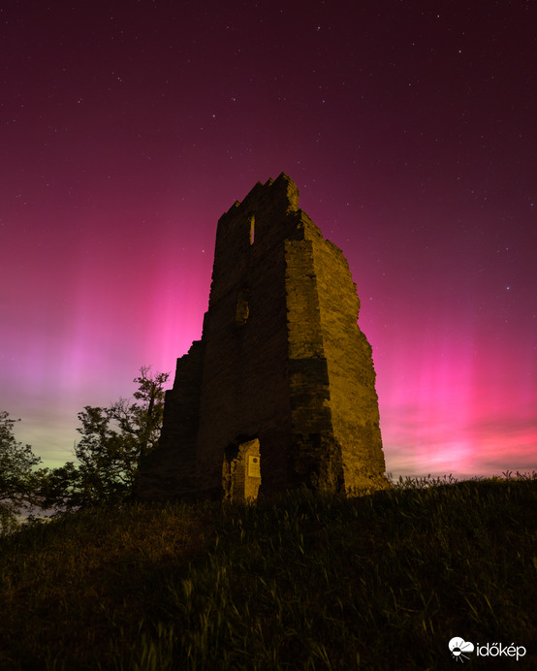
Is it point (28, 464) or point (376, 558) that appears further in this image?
point (28, 464)

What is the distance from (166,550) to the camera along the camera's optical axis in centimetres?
458

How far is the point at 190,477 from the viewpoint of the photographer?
1116 centimetres

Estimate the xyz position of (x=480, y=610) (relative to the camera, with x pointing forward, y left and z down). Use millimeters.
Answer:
(2566, -1525, 1978)

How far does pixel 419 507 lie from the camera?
4.43 meters

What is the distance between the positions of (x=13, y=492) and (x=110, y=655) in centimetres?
2148

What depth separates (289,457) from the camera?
7.55m

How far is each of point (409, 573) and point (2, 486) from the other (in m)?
22.9

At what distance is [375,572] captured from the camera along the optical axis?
3.23m

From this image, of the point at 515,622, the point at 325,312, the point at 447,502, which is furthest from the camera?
the point at 325,312

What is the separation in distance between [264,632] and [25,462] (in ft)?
74.3

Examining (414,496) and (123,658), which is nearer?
(123,658)

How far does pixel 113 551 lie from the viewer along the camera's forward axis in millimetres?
4719

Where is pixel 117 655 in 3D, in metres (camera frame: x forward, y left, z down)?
(2.49, 1.05, 2.24)

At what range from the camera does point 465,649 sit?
2.26m

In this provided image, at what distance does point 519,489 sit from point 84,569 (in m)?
5.39

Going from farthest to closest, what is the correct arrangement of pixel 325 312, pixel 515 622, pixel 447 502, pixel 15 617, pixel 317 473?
pixel 325 312
pixel 317 473
pixel 447 502
pixel 15 617
pixel 515 622

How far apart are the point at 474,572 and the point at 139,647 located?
2677 millimetres

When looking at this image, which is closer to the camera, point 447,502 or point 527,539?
point 527,539

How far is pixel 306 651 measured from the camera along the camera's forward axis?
2441 millimetres

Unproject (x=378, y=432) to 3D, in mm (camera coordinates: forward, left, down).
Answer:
(9195, -2837, 2512)

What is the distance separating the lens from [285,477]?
750 cm

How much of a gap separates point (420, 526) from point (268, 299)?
7.18 meters
